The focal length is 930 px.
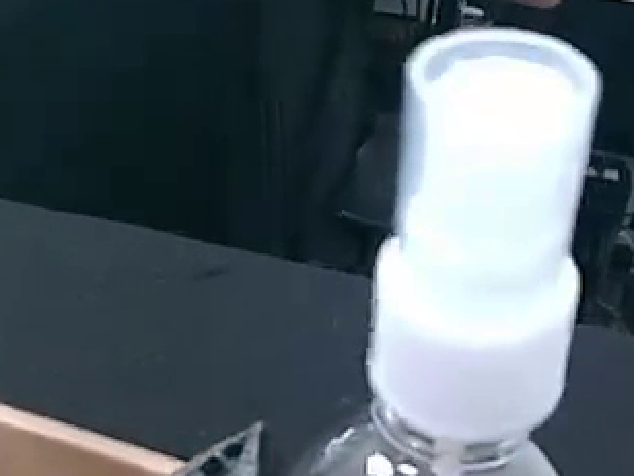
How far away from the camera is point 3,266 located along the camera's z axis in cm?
31.8

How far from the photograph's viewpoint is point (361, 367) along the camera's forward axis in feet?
0.958

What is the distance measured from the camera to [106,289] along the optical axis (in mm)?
311

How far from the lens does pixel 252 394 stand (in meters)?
0.275

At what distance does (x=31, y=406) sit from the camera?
10.27 inches

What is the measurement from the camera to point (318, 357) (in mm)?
293

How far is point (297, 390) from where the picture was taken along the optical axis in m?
0.278

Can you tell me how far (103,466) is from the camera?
177 mm
